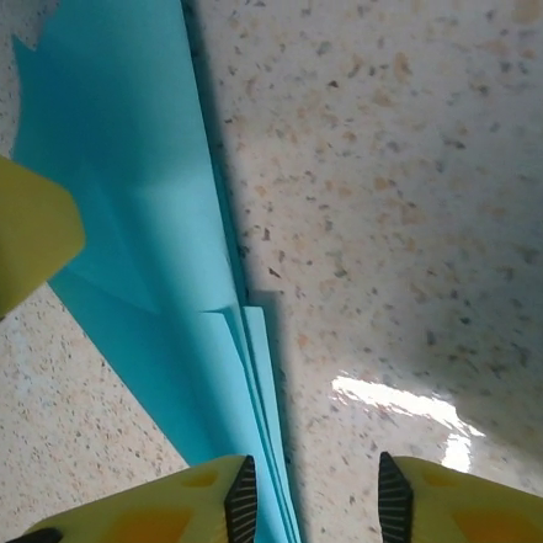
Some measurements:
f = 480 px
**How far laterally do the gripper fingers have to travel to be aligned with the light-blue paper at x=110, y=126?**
Left: 66 millimetres.

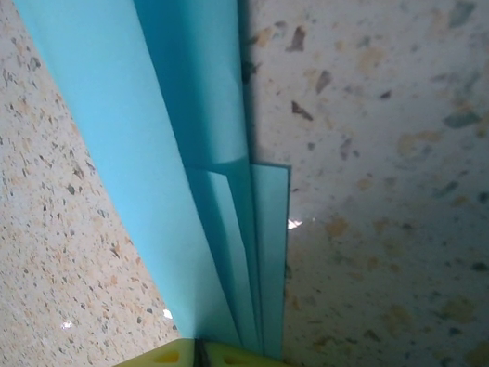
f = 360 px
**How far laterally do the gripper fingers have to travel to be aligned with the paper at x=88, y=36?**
Left: 24 millimetres.

